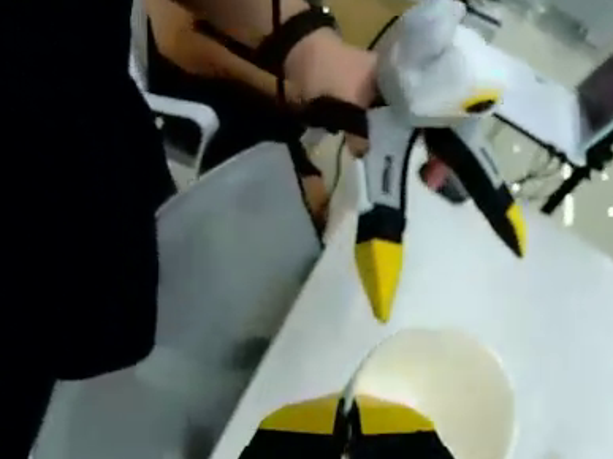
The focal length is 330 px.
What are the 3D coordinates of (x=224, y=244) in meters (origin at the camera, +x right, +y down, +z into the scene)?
(-0.080, 0.014, 0.318)

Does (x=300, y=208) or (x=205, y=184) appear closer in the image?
(x=205, y=184)

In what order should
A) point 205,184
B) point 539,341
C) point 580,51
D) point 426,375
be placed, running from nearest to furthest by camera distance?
1. point 426,375
2. point 205,184
3. point 539,341
4. point 580,51

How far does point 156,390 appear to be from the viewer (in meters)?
0.269

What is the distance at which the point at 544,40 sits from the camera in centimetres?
354.7

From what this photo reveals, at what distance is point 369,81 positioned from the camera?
21.7 centimetres

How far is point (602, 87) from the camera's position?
40.6 cm

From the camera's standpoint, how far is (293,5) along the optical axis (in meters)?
0.231

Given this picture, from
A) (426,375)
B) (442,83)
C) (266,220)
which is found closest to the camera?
(426,375)

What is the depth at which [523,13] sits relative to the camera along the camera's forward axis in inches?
144.45

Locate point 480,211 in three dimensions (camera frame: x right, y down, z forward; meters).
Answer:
(0.145, -0.017, 0.254)

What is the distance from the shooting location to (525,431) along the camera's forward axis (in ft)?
1.009

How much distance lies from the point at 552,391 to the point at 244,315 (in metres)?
0.433

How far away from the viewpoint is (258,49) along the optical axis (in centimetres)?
25.3

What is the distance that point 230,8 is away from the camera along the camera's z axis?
0.765ft

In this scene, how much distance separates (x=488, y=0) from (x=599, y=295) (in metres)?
5.872

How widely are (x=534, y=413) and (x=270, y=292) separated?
388mm

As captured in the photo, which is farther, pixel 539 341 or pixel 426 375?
pixel 539 341

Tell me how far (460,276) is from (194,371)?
14.44 inches

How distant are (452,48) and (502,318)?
1.277ft

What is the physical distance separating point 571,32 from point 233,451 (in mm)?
6240

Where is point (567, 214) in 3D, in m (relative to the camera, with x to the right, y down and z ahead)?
(1.894, -0.142, 1.915)
